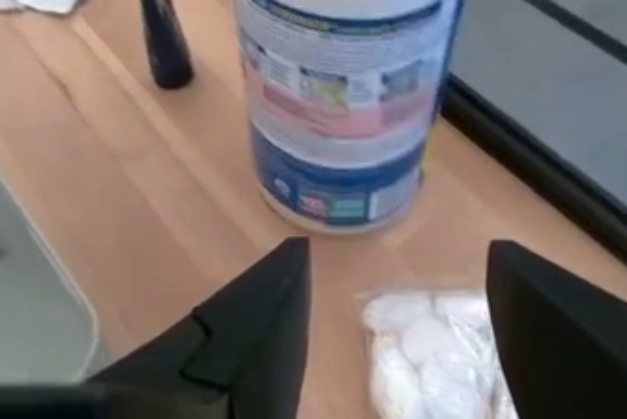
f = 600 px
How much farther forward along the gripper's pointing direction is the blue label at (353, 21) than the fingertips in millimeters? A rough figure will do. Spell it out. one hundred thirty-five millimetres
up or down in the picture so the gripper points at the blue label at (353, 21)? up
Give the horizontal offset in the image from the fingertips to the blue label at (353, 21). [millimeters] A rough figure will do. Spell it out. left: nine millimetres
